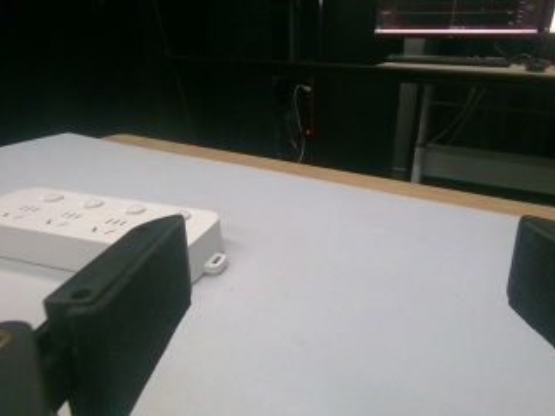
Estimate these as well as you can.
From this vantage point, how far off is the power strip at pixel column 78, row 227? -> 0.3 m
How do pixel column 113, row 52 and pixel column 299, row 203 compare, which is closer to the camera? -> pixel column 299, row 203
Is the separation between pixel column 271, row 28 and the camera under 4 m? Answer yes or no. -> yes
